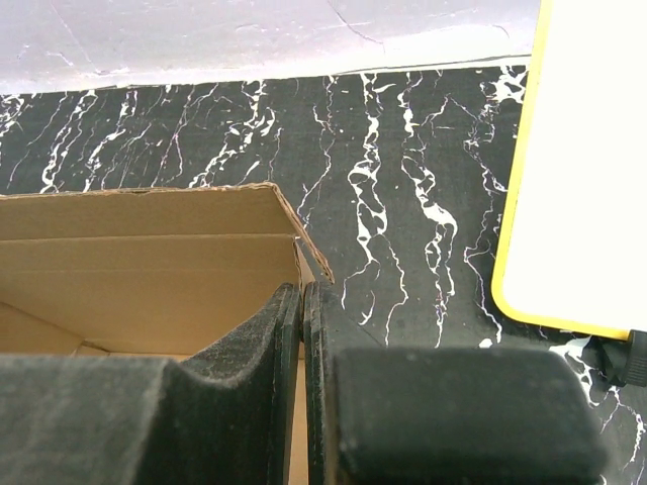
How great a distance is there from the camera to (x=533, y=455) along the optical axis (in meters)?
0.029

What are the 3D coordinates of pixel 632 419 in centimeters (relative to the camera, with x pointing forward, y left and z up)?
(23.2, -18.2, -10.2)

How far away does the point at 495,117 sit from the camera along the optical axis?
1.173 ft

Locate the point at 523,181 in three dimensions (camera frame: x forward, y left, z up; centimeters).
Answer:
(23.9, -12.0, 3.9)

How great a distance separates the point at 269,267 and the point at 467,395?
14.6cm

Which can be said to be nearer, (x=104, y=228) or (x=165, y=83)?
(x=104, y=228)

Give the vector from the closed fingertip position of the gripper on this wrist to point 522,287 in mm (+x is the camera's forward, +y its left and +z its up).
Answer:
(93, -130, -9)

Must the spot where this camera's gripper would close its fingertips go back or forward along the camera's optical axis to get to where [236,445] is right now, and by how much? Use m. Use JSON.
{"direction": "back", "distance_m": 0.089}

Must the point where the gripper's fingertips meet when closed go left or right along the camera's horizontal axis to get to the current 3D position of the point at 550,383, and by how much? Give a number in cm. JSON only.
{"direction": "right", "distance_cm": 2.7}

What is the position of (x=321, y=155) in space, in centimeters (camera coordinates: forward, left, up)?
(37.0, 0.2, 8.5)

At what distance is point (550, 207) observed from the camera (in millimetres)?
235

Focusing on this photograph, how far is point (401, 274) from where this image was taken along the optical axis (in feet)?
0.991

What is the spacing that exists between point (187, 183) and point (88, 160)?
13.1 centimetres

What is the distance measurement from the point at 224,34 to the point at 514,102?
0.302 meters

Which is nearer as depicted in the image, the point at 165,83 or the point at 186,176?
the point at 186,176

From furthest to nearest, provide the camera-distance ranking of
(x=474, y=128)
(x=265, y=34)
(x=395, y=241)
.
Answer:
(x=265, y=34) → (x=474, y=128) → (x=395, y=241)

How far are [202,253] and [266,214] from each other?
0.041m

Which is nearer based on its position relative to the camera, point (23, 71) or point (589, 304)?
point (589, 304)

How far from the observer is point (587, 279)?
0.760ft

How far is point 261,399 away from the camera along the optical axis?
7.2 cm

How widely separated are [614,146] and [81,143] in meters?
0.486

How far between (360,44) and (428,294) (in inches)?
10.93

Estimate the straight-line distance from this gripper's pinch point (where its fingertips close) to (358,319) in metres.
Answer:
0.150

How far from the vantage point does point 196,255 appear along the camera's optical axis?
0.561 ft

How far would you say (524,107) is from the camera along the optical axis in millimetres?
236

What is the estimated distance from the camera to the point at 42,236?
17.1cm

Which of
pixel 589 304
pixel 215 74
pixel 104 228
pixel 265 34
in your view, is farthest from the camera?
pixel 215 74
